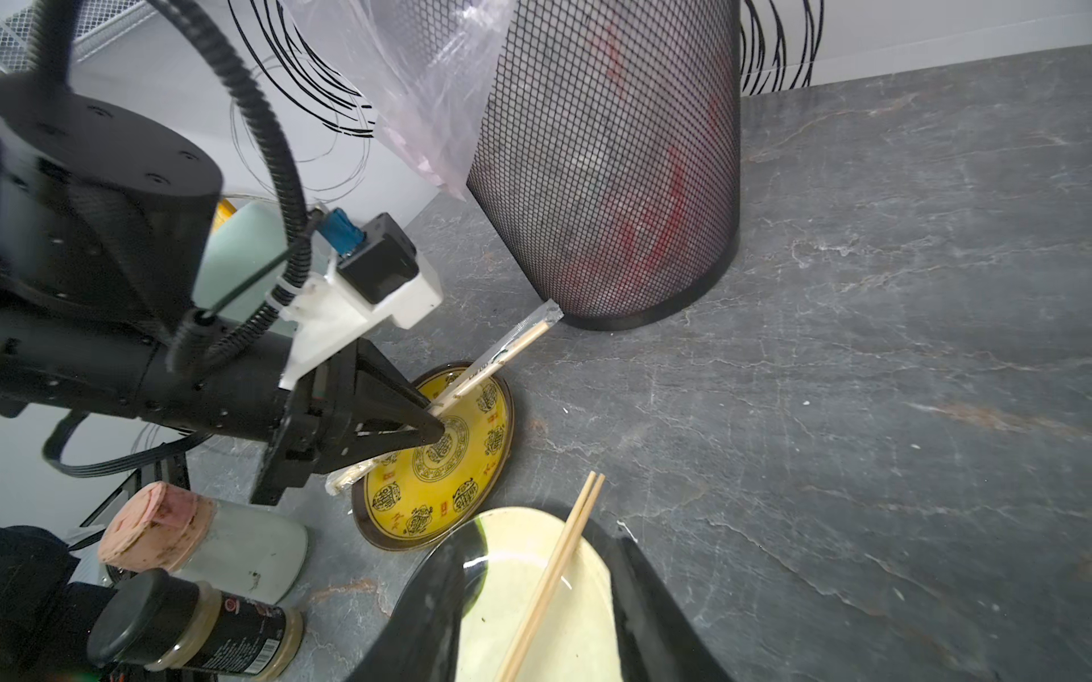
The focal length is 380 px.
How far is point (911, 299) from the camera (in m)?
0.225
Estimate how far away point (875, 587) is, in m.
0.162
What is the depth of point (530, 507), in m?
0.253
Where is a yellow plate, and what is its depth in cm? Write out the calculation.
Pixel: (430, 484)
Opposite edges: (364, 535), (513, 420)
Span in pixels = √((513 - 364)² + (535 - 420)²) = 188 px
True span ≈ 13.4 cm
Depth = focal length × true span / span in pixels = 380 × 13.4 / 188 = 27.1 cm
